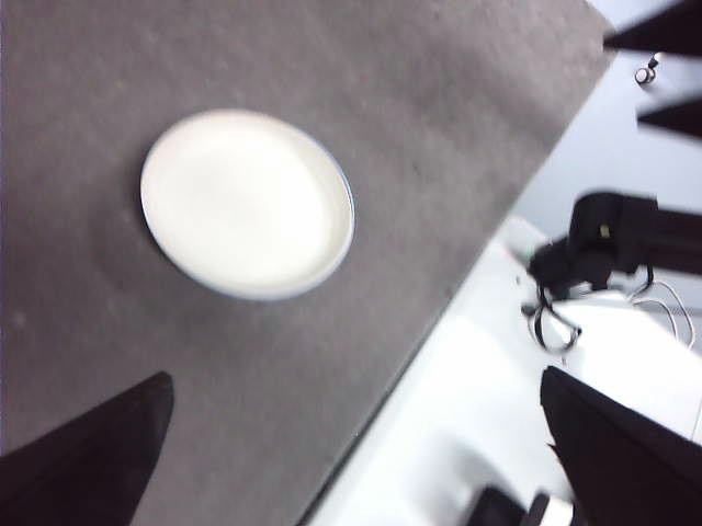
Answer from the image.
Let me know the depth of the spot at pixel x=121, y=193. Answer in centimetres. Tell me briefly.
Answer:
The depth of the spot at pixel x=121, y=193 is 47.6 cm.
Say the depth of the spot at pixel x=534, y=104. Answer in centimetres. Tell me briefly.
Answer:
Measured from the camera, the spot at pixel x=534, y=104 is 71.1 cm away.
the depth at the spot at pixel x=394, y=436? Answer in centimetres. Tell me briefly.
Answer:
The distance between the lens and the spot at pixel x=394, y=436 is 47.7 cm.
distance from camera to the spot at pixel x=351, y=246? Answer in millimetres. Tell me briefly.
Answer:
The spot at pixel x=351, y=246 is at a depth of 538 mm.
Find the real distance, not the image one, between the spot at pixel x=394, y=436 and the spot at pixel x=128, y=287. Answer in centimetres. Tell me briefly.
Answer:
The spot at pixel x=394, y=436 and the spot at pixel x=128, y=287 are 28.1 cm apart.
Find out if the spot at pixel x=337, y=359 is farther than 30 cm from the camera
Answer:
yes
